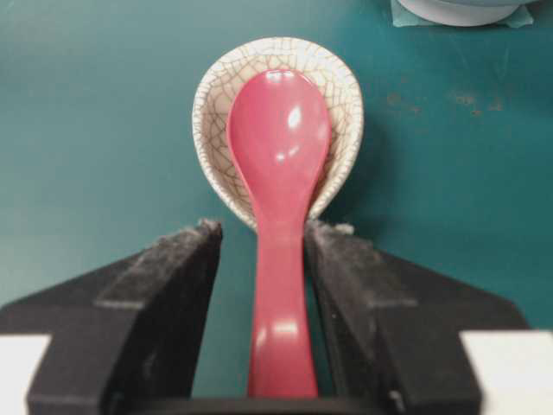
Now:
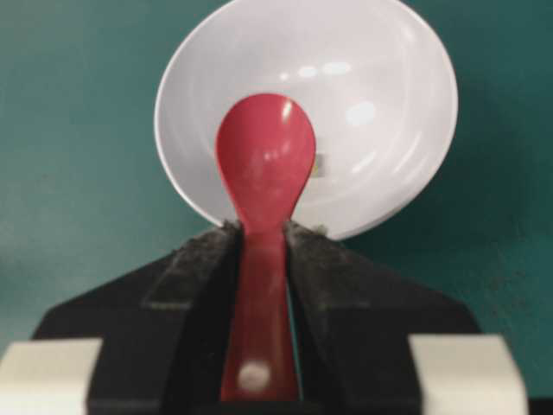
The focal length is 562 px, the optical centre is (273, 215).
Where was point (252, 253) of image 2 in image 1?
moved
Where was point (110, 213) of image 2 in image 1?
[196, 13]
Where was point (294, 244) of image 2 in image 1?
on the gripper
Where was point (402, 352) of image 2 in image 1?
on the gripper
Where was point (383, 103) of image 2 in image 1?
out of view
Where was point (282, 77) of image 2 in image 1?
out of view
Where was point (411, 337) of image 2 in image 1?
on the gripper
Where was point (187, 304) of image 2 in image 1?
on the gripper
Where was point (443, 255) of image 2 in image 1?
out of view
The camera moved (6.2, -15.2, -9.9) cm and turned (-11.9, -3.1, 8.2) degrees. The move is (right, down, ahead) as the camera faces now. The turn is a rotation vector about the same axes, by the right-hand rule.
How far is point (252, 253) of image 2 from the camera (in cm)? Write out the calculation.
In image 1: it moved, so can't triangulate
Depth by eye: about 13.8 cm
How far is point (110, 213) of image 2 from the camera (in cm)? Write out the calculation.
In image 1: (196, 13)
Lens distortion: small
Without the rotation = (196, 13) rotated by (11.9, 3.1, -8.2) degrees = (181, -116)
Parallax in y = -116 - 213 = -329 px
Pixels from centre = -116 - 215 = -331 px
Depth = (focal length * move down - pixels from centre * move ahead) / parallax = (562 * (-15.2) - (-331) * (-9.9)) / (-329) = (-8542.4 - 3276.9) / (-329) = -11819.3 / (-329) = 35.9 cm
